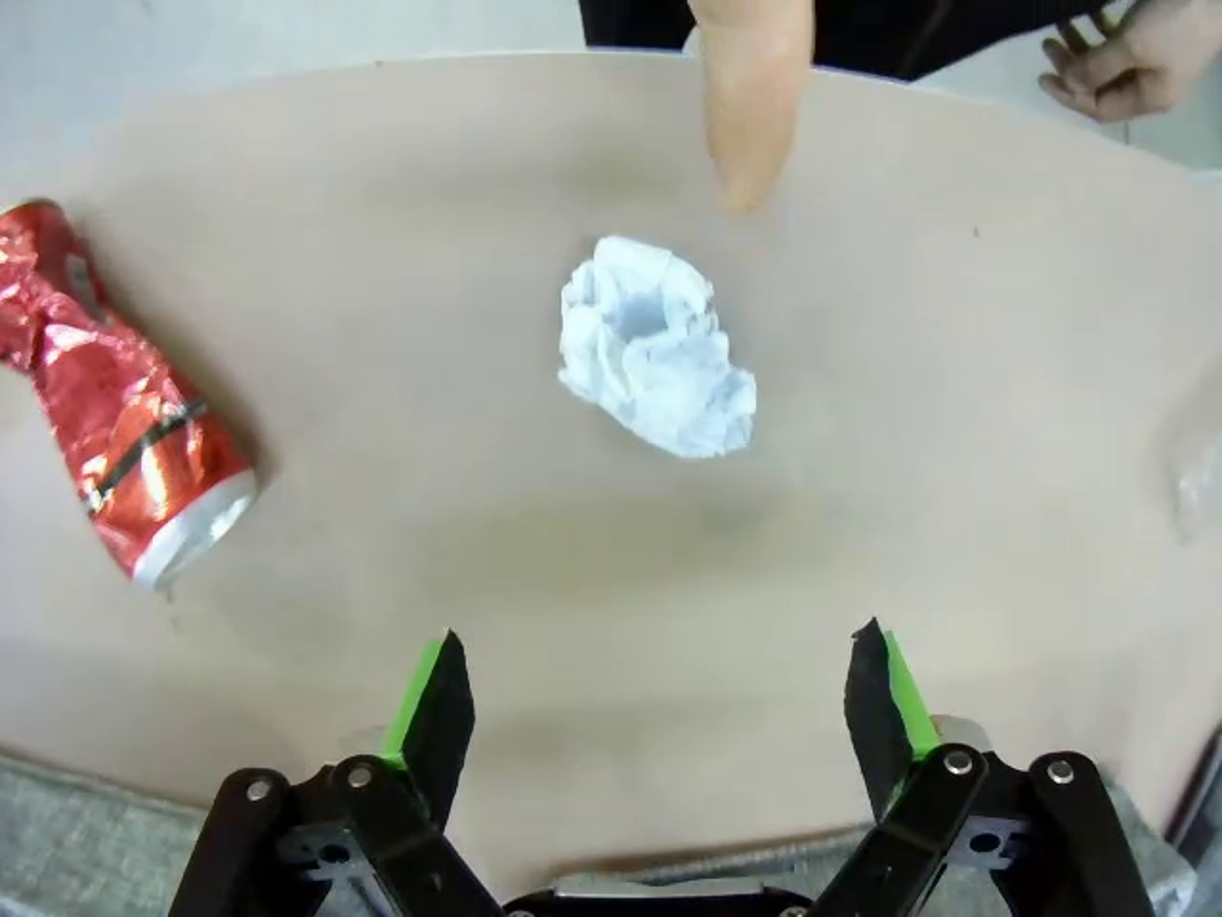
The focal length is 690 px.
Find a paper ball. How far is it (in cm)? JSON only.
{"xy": [653, 373], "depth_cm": 17.3}
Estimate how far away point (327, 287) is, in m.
0.191
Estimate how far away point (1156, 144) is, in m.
0.904
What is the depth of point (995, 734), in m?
0.240
